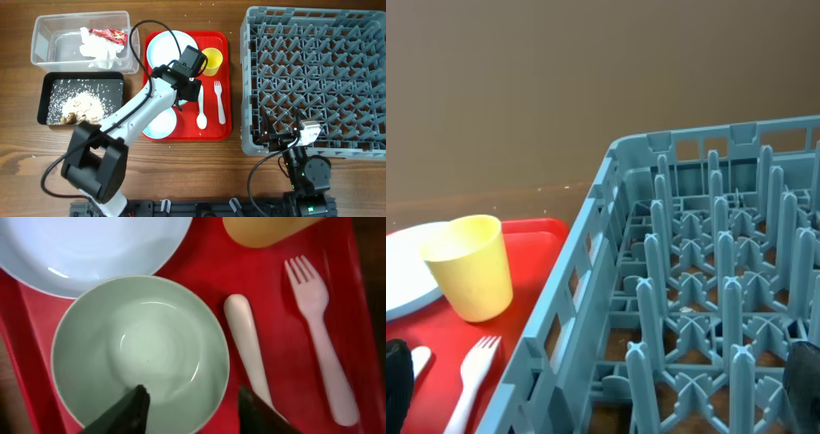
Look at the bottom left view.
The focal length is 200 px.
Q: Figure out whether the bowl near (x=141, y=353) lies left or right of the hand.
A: Left.
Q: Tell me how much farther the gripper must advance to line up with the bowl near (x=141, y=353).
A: Roughly 7.6 centimeters.
